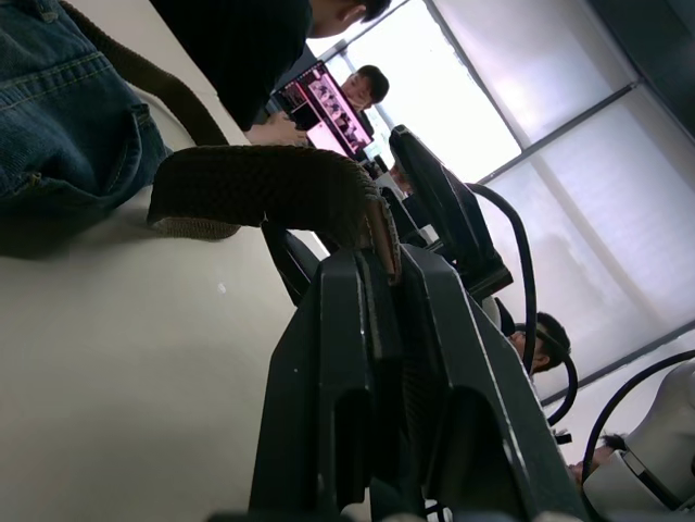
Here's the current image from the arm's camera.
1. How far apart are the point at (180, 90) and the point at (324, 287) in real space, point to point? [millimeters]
Around 395 millimeters.
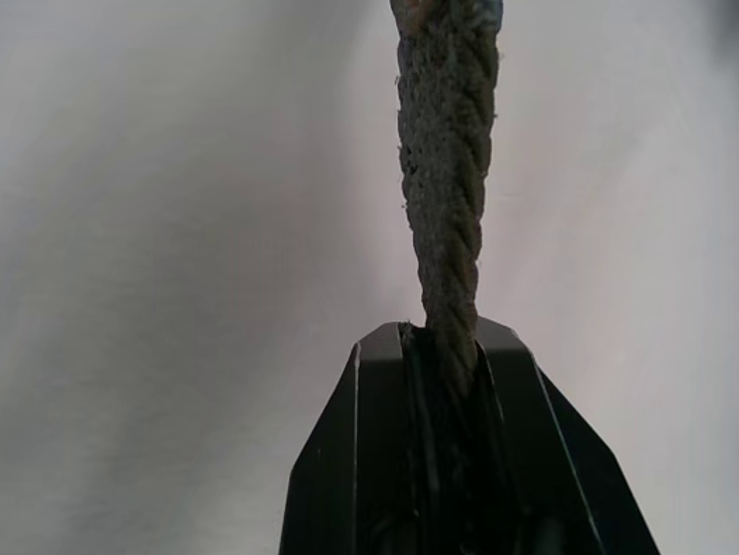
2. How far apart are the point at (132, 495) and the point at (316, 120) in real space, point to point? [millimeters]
Around 93 millimeters.
